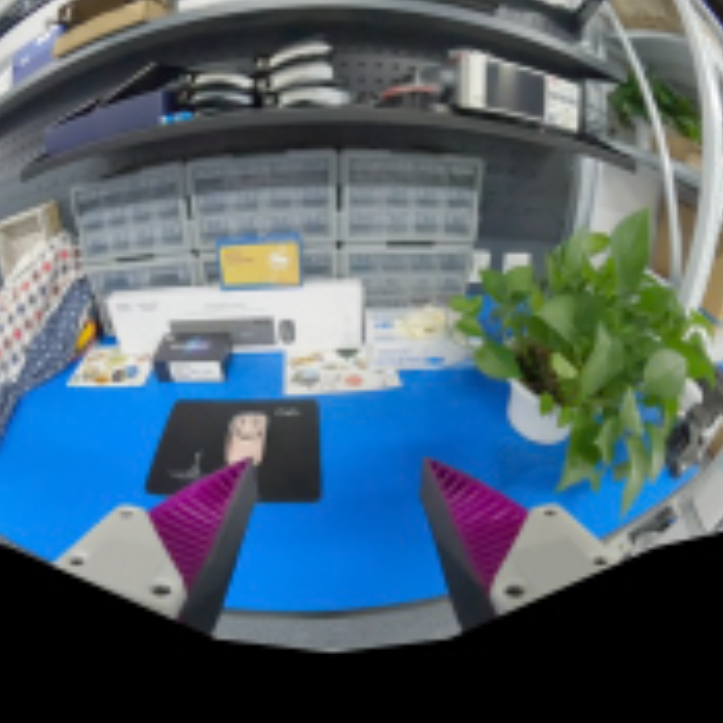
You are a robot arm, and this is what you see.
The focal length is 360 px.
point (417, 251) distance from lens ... 721 mm
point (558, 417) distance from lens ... 442 mm
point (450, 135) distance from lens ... 711 mm
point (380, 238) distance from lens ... 693 mm
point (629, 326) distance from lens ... 416 mm
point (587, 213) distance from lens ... 844 mm
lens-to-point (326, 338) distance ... 735 mm
